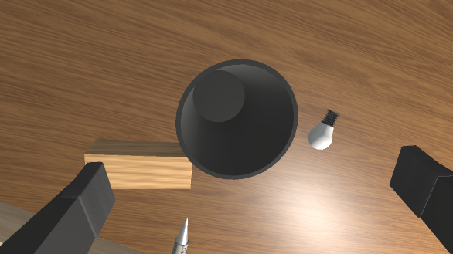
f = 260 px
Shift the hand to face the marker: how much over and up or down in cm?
left by 6.3; down by 17.9
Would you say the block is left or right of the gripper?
left
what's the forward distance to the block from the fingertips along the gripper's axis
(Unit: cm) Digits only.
10.1
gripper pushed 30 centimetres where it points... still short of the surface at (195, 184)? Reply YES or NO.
NO
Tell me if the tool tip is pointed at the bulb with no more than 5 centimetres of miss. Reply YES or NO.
NO
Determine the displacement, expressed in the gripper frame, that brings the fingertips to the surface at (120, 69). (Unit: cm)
left by 9.6; up by 0.6; forward by 14.2
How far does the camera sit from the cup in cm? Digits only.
24.2
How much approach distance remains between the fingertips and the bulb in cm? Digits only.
14.1
